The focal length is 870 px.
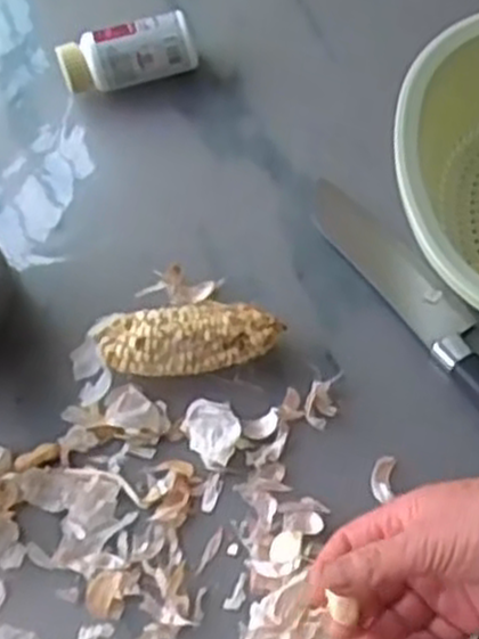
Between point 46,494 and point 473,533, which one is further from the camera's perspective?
point 46,494

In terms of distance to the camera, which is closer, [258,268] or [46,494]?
[46,494]

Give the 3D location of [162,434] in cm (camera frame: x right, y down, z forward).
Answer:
(-4.9, 7.5, 60.4)

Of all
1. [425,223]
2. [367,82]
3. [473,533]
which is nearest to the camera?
[473,533]

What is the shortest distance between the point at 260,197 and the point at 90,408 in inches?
8.29

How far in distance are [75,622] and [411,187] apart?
1.096ft

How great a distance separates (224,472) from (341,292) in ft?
0.51

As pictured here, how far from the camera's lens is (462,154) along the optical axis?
67.5 centimetres

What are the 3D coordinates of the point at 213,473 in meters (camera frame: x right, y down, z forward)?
(-0.015, 0.099, 0.587)

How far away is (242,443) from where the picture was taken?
0.59 m

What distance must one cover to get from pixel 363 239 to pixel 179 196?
0.493 ft

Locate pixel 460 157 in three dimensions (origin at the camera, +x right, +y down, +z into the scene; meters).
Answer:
(0.176, -0.130, 0.674)

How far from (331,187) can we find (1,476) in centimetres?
31.8

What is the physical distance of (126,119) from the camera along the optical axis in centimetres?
74.1

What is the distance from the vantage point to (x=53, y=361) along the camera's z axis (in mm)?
688

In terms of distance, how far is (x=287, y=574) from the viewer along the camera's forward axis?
53.6 cm

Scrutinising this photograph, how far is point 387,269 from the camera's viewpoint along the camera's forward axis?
649mm

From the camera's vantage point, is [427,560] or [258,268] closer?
[427,560]

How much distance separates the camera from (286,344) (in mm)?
629

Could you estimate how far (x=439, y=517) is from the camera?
41.1 cm

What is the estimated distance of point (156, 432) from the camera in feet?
1.98

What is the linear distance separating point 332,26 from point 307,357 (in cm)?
33.4

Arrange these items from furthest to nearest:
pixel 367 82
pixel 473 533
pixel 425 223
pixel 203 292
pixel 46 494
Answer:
pixel 367 82
pixel 203 292
pixel 46 494
pixel 425 223
pixel 473 533
